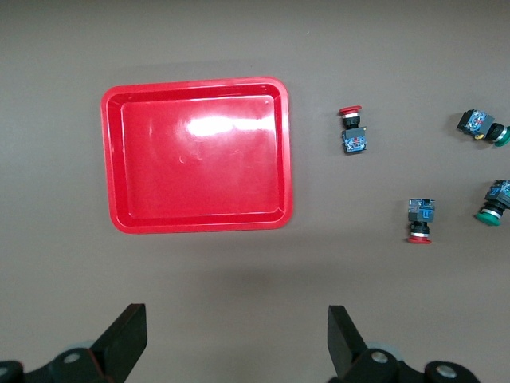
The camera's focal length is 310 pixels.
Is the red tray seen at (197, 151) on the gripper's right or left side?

left

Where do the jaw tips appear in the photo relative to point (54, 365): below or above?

above

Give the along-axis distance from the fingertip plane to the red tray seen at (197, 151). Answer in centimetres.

41.4cm

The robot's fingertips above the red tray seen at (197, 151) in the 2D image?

no

